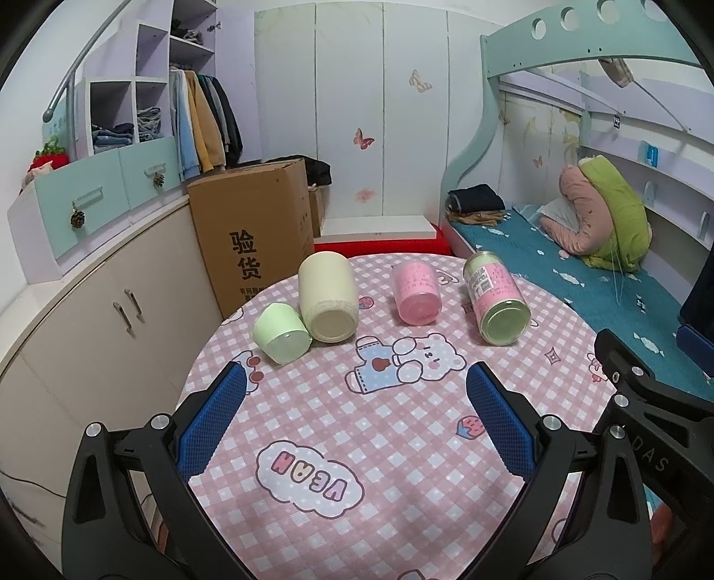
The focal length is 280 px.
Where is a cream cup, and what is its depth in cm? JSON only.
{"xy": [329, 301], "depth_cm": 29.9}
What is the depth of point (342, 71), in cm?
123.0
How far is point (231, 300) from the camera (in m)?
1.184
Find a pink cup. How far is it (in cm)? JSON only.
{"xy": [414, 293], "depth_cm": 32.8}
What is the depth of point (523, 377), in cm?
26.2
